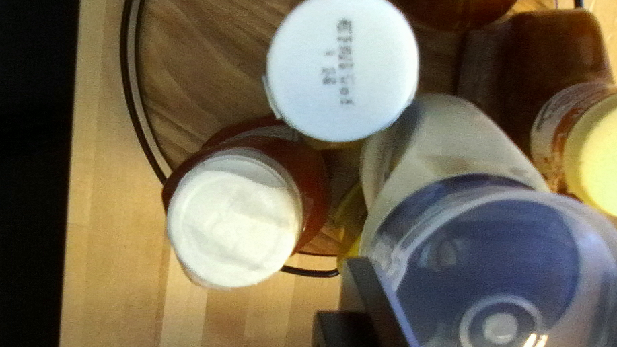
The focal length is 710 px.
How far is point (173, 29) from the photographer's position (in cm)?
42.5

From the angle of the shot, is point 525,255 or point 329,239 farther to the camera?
point 329,239

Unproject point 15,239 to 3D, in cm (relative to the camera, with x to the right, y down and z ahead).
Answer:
(-30.8, 6.8, 70.7)

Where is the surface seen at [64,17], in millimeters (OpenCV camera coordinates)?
(-270, -172, 775)

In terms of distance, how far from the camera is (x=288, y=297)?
46.4 cm

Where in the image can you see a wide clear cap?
[500, 294]

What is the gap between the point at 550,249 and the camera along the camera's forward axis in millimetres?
162

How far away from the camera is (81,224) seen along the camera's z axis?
460 mm

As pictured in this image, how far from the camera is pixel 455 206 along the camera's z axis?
0.532 ft

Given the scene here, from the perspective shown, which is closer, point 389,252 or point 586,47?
point 389,252

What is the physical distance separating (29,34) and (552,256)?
655mm

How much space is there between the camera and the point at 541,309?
0.537ft

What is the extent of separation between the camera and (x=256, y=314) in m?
0.467

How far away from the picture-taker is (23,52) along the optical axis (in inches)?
27.26

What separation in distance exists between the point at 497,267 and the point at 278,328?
1.054 ft

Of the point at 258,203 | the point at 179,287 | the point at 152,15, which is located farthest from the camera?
the point at 179,287

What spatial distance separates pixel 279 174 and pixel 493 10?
102mm

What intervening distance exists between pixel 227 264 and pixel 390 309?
151 millimetres
